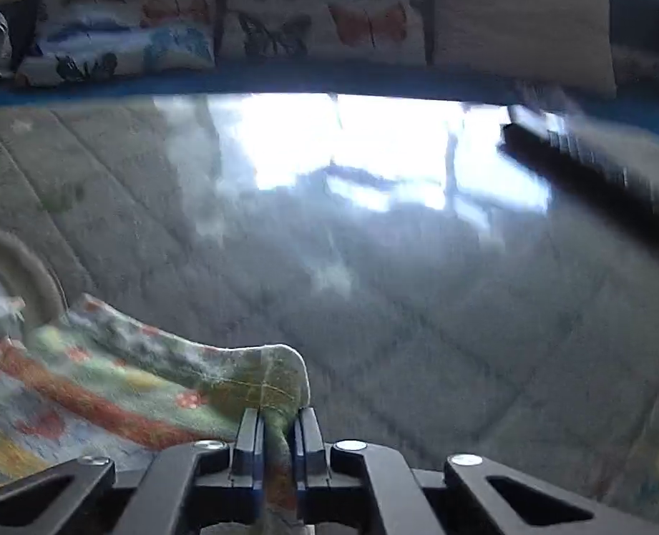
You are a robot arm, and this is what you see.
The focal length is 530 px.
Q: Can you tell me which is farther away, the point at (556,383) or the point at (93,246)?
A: The point at (93,246)
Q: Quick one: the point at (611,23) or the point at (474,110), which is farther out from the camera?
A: The point at (611,23)
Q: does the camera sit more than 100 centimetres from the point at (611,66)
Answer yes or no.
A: Yes
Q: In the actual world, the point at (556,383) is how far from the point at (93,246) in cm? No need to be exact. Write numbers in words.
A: Twenty-five centimetres
